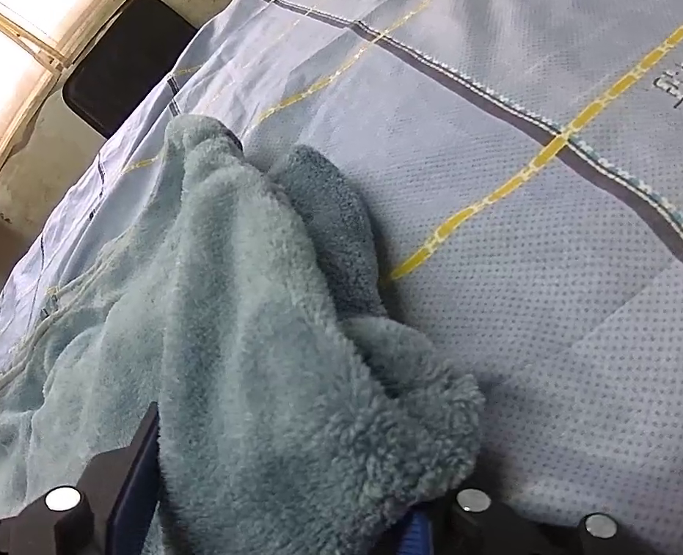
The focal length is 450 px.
[request] What distance is the sheet seen at (x=602, y=276) from the camera at, in meters? Tell me briefly.
[reply] Somewhere near 0.11m.
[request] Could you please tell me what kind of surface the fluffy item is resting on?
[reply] A patterned grey-blue fabric sheet
[request] depth from camera for the fleece seen at (x=259, y=377)
Answer in meters. Tell me briefly.
[reply] Estimated at 0.10m.
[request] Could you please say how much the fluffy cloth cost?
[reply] I'm sorry, but the photo doesn't show what the cloth cost.
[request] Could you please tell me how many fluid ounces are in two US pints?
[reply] 32 US fluid ounces
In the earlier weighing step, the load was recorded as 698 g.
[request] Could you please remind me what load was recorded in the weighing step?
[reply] 698 g
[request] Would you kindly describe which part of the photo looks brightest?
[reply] The top left corner looks brightest, with a pale, washed-out glow.
